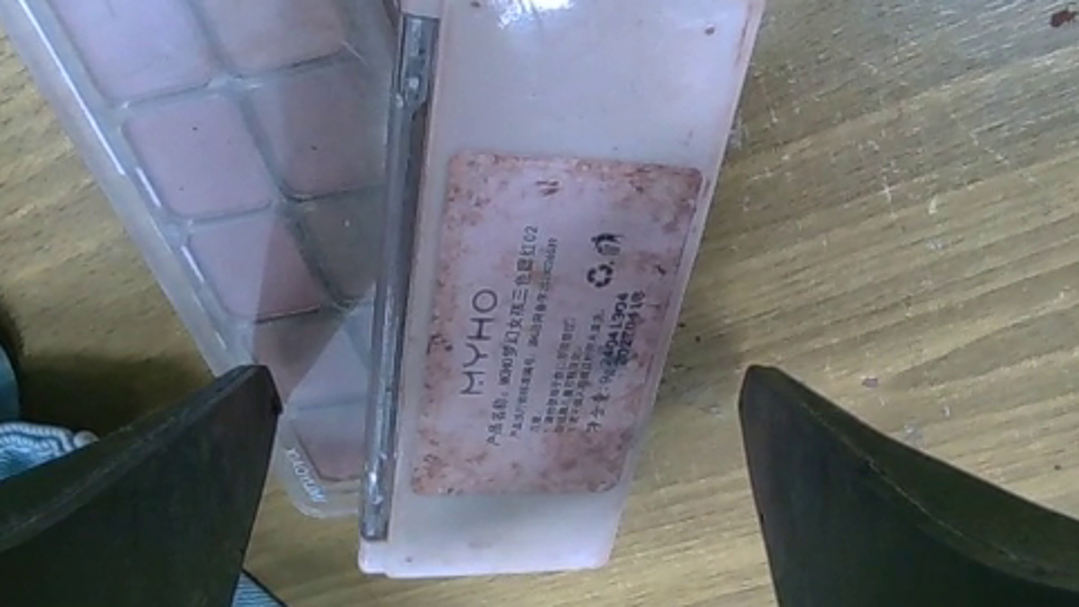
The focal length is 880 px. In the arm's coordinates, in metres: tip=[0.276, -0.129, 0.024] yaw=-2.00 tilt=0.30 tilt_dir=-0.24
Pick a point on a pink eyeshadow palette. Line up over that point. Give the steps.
Pink eyeshadow palette: at (549, 330)
Where the gripper would land: (505, 383)
Offset right in the image ≈ 0.009 m
Offset up in the image ≈ 0.019 m
Image right, in the arm's axes = (cos(yaw), sin(yaw)) = (cos(-2.00), sin(-2.00)) = (-0.416, -0.909)
Image up, in the arm's axes = (-sin(yaw), cos(yaw)) = (0.909, -0.416)
Move = offset right × image right + offset up × image up = 0.009 × (-0.416, -0.909) + 0.019 × (0.909, -0.416) = (0.014, -0.016) m
New position = tip + move = (0.276, -0.129) + (0.014, -0.016) = (0.290, -0.145) m
Distance to move = √(0.014² + (-0.016)²) = 0.021 m
Lined up before moving (within 0.02 m)? 0.021 ≥ 0.02, so no
